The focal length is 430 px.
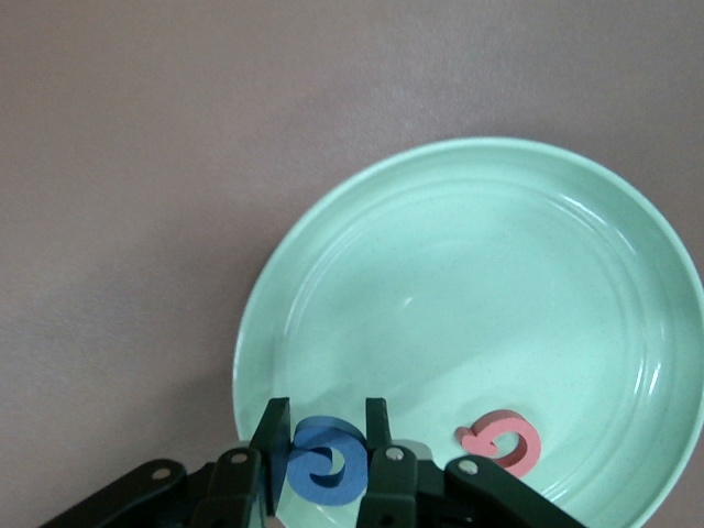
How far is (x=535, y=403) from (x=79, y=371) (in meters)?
0.21

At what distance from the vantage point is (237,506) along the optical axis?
8.9 centimetres

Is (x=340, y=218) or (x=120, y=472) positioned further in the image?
(x=120, y=472)

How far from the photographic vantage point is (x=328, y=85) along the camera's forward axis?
0.578 ft

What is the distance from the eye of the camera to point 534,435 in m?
0.20

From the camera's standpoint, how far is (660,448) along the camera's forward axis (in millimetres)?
185

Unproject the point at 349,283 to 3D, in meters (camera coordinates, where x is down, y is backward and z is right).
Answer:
(0.008, -0.185, -0.002)

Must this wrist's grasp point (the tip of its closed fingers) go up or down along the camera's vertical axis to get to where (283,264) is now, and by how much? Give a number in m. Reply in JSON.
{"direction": "up", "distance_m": 0.060}

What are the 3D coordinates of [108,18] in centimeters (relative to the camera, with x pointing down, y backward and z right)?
(-9.9, -16.9, -9.8)

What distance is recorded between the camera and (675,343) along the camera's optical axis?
180 mm

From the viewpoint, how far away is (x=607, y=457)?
195mm

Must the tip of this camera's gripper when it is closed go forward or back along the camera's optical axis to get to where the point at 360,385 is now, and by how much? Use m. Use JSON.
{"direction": "forward", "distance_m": 0.028}

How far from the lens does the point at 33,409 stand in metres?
0.19

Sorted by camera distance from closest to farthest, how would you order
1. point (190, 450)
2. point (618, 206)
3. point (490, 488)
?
point (490, 488), point (618, 206), point (190, 450)

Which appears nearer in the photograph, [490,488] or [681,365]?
[490,488]

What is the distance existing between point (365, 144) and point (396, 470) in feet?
0.41

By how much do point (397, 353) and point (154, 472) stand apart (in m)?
0.11

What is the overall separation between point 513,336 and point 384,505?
0.404 feet

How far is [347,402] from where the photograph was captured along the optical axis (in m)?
0.19

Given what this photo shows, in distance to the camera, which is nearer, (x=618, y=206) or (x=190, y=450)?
(x=618, y=206)

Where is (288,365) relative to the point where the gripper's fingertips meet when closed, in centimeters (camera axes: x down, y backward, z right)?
(-1.6, -2.2, -1.8)

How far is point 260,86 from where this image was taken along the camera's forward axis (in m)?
0.17

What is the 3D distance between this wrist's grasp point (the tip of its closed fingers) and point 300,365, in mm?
31

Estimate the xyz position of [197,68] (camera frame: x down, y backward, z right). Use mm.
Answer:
(-81, -173, -64)

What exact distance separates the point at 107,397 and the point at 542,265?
204mm

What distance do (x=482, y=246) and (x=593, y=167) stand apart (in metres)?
0.05

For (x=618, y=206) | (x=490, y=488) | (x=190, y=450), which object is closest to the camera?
(x=490, y=488)
